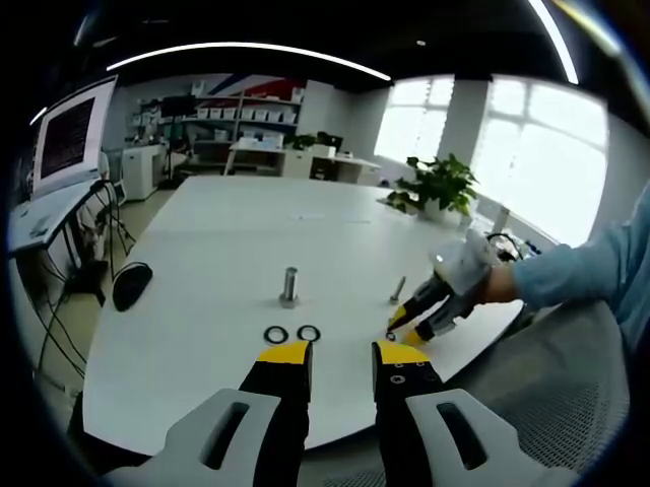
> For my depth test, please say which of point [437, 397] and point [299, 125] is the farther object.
Point [299, 125].
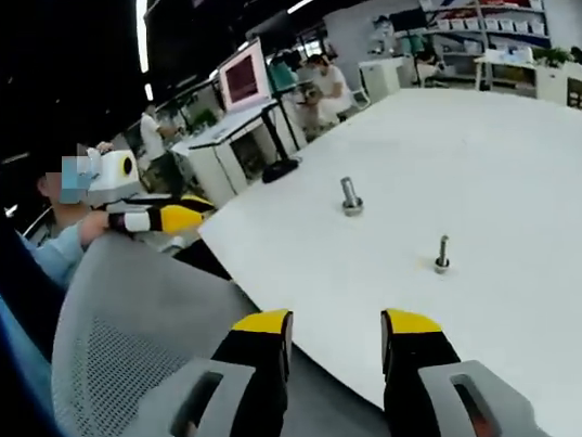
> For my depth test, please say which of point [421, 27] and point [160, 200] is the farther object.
Point [421, 27].
